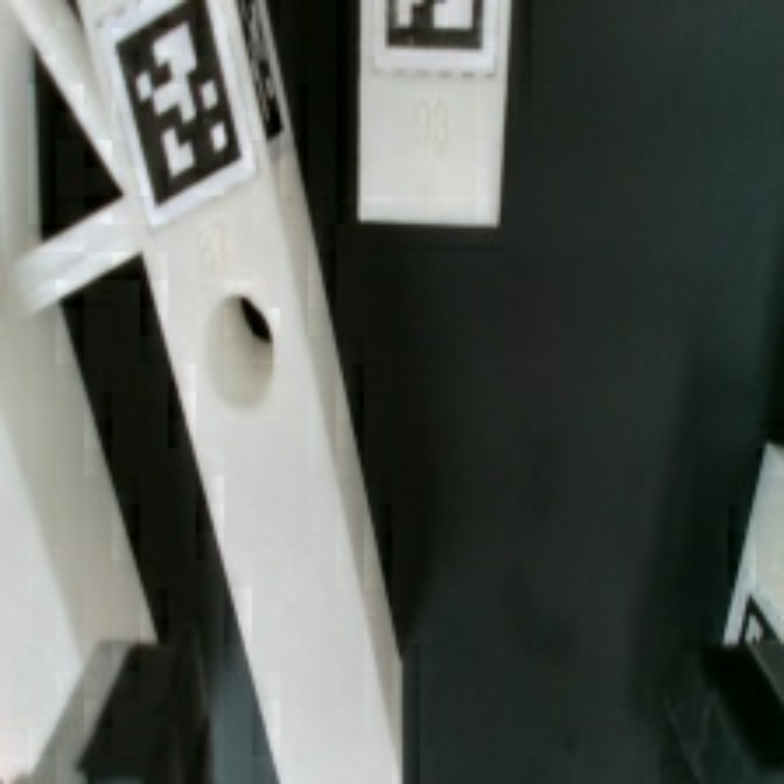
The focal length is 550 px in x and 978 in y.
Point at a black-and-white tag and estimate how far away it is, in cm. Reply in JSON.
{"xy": [169, 61], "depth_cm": 11.2}
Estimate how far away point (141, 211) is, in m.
0.118
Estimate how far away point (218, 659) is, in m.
0.175
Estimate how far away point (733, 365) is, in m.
0.158
